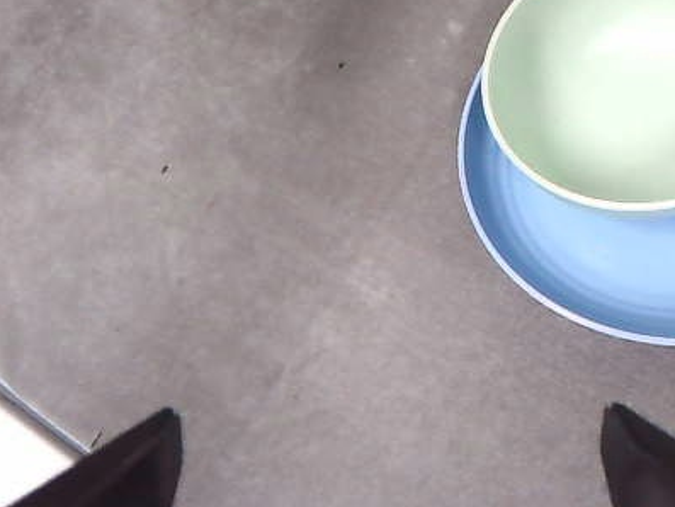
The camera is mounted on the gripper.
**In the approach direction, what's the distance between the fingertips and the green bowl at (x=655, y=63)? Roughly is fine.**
29 centimeters ahead.

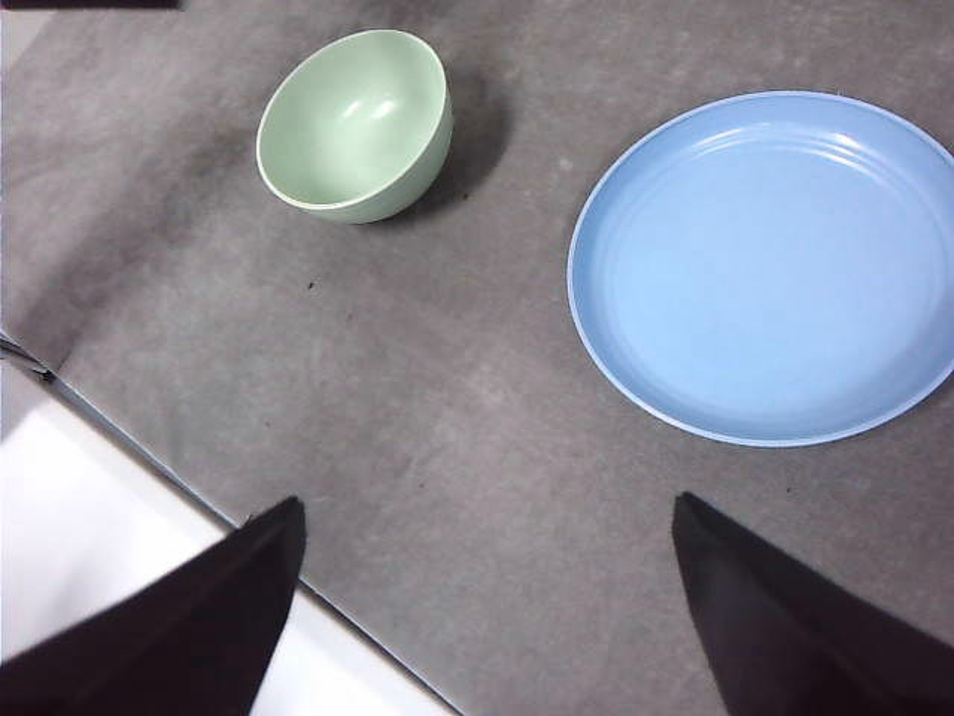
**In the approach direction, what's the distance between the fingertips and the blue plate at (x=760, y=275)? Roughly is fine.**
25 centimeters ahead.

